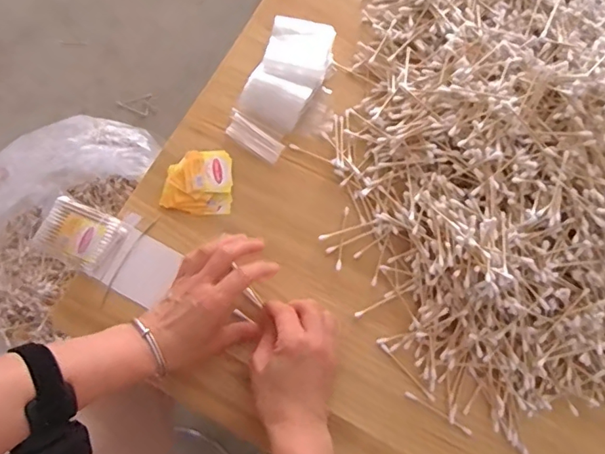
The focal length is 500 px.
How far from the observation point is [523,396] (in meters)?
0.47

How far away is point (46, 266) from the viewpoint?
32.83 inches

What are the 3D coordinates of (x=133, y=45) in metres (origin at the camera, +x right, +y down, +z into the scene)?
(-0.402, -0.431, 1.155)

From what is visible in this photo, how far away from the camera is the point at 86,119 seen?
94.6cm

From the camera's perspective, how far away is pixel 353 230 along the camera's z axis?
0.51 m

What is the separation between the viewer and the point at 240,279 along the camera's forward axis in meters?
0.45

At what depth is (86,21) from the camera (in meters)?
1.13

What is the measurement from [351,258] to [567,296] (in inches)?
7.73

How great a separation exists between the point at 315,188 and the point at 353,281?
0.340 feet

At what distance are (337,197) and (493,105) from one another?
0.17 metres

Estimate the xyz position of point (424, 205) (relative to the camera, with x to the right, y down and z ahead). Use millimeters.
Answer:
(118, -22, 486)

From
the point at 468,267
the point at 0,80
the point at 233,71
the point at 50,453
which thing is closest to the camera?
the point at 50,453

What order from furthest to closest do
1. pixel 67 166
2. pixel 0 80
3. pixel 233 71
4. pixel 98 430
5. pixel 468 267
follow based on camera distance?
pixel 0 80 > pixel 67 166 > pixel 98 430 > pixel 233 71 > pixel 468 267

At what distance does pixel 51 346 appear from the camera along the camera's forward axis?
1.269 feet

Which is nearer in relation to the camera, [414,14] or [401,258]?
[401,258]

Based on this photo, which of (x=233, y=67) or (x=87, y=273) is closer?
(x=87, y=273)

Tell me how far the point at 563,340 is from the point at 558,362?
0.078ft

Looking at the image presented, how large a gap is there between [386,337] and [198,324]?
179mm

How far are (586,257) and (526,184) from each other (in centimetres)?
8.5

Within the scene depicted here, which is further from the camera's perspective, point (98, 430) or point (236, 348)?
point (98, 430)

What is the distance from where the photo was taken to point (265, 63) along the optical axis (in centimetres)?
52.7

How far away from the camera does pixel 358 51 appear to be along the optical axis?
1.827 ft

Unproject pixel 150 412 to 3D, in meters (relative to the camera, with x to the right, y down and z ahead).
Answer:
(-0.226, 0.275, 0.738)
